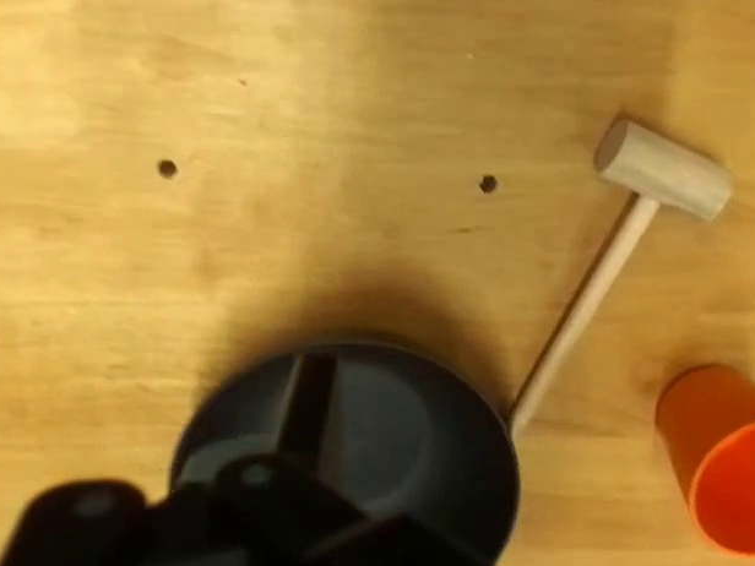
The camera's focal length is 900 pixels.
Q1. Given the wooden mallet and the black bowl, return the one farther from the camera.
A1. the black bowl

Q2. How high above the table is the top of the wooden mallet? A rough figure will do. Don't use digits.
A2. one inch

